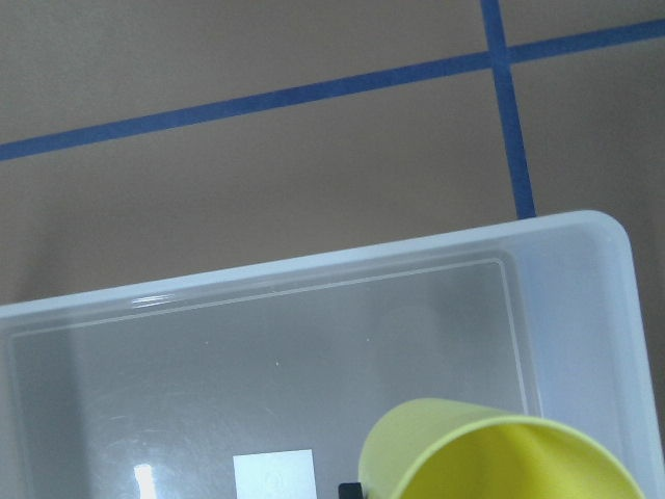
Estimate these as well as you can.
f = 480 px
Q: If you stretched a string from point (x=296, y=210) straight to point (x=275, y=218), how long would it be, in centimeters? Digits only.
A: 1.3
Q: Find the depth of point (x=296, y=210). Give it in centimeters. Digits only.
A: 27.8
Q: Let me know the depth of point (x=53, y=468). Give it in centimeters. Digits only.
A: 28.4
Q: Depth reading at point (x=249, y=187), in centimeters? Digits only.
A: 28.0
